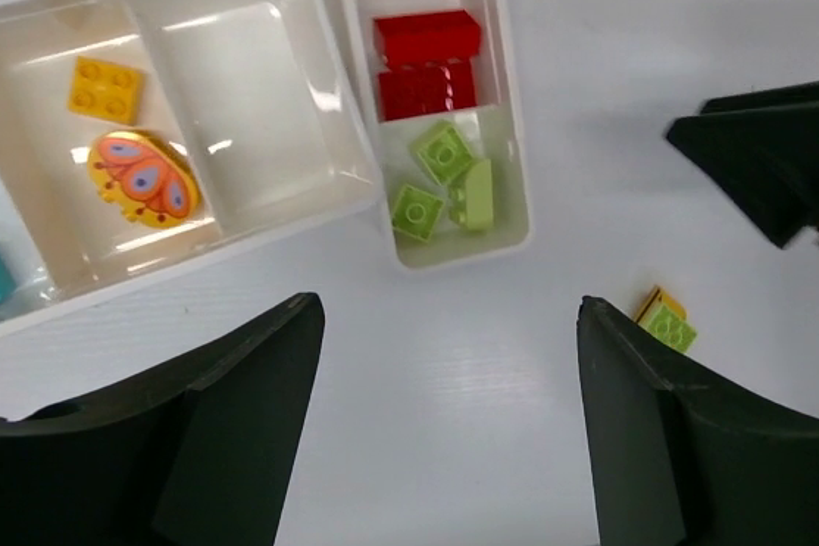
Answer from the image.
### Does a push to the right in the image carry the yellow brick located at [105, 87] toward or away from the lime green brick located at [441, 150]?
toward

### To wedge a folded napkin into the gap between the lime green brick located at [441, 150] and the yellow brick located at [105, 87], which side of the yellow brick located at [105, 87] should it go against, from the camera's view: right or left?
right

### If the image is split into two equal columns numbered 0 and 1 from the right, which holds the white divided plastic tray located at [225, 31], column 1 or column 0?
column 1

